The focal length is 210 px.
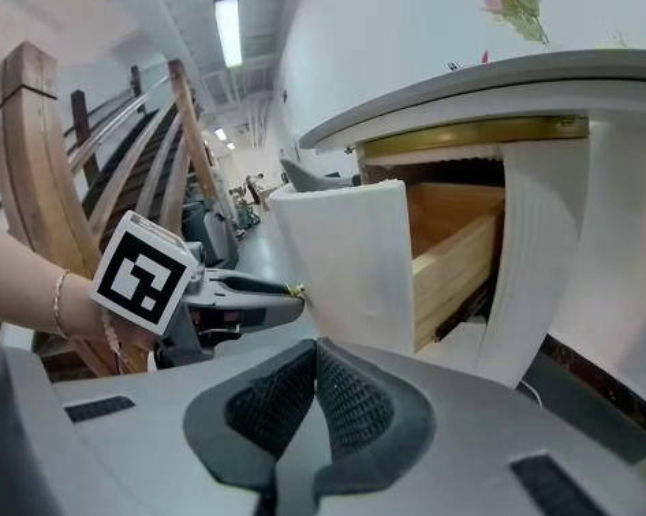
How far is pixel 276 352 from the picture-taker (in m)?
0.092

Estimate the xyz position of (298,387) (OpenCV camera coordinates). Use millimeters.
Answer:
(-11, 60, 88)

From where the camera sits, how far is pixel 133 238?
0.116 metres

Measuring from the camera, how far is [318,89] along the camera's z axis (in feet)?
4.997

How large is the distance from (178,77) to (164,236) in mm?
2945

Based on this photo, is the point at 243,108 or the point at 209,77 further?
the point at 243,108

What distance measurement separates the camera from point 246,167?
4021 millimetres

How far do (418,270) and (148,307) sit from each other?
0.689 feet

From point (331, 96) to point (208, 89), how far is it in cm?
295.0

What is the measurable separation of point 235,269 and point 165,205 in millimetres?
956

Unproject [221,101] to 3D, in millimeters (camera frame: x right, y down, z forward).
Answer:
(-2062, -3162, 3256)

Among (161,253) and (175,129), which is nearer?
(161,253)

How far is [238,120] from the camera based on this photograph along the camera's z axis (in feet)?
11.783

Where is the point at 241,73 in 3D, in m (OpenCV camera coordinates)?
(-1.311, -2.958, 2.431)

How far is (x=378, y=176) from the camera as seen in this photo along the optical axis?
0.376 m

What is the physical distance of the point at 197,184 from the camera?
218.1 cm

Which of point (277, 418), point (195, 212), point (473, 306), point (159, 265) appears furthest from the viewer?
point (195, 212)

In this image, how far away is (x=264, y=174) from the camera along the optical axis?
4.086 m

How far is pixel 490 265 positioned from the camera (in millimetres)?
224

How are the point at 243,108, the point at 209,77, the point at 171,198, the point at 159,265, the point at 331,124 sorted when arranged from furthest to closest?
the point at 243,108
the point at 209,77
the point at 171,198
the point at 331,124
the point at 159,265

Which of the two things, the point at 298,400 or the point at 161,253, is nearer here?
the point at 298,400

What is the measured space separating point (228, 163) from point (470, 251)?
4.726 m

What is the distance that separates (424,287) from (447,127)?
165mm
